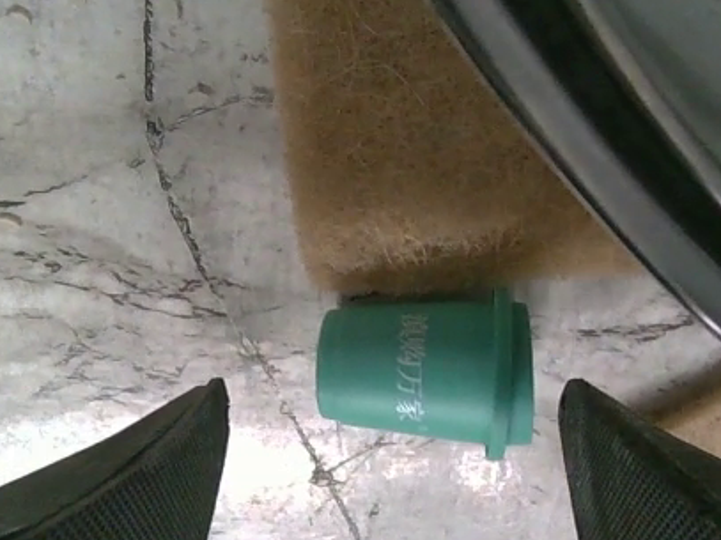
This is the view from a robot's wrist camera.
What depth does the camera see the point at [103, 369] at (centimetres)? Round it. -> 16 cm
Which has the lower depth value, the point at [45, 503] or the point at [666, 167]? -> the point at [666, 167]
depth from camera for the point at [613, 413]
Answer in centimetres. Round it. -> 11 cm
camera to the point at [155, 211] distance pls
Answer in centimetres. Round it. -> 15 cm
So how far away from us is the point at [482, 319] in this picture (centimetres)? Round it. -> 14 cm
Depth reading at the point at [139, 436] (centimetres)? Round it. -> 11 cm
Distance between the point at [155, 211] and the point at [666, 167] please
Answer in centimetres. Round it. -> 12 cm
